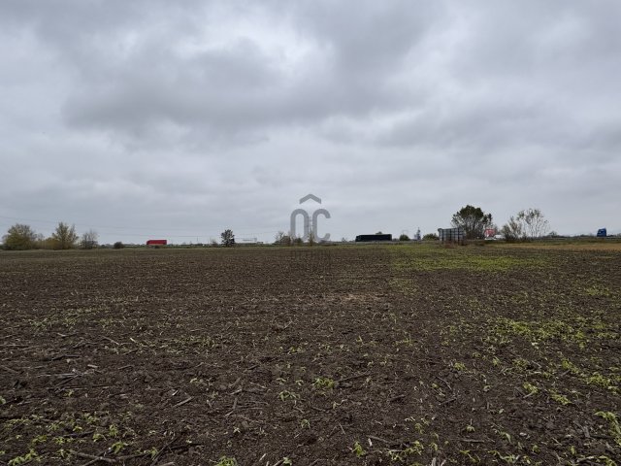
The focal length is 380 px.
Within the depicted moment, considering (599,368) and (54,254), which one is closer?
(599,368)

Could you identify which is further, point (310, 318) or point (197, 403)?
point (310, 318)

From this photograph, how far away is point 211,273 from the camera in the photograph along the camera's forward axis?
1928 cm

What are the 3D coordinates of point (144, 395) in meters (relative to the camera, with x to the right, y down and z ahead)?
(-1.88, 1.83, 4.29)

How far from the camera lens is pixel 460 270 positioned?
18.7 meters

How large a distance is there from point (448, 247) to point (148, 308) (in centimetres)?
5048

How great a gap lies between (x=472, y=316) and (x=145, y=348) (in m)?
6.52

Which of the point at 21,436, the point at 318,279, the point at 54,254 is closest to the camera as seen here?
the point at 21,436

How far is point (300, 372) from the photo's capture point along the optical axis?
16.4ft

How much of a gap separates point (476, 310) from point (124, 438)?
25.5ft

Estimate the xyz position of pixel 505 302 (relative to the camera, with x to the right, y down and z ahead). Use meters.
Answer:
(4.99, 1.78, 9.77)

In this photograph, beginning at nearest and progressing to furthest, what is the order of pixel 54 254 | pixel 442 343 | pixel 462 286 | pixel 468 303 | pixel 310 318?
pixel 442 343, pixel 310 318, pixel 468 303, pixel 462 286, pixel 54 254

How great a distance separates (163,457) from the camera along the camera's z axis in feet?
10.2

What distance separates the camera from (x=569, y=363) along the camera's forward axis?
16.8ft

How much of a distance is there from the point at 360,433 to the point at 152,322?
19.3 ft

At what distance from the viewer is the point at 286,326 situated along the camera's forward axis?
7504 millimetres

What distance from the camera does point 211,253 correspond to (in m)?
47.9

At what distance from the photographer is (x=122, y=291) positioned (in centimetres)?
1278

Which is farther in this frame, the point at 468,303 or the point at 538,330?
the point at 468,303

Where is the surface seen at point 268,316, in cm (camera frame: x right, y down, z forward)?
(-94, 187, 845)

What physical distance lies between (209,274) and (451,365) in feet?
50.0

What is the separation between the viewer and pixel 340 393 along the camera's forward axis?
4316 millimetres

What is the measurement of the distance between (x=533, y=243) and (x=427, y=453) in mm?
70395
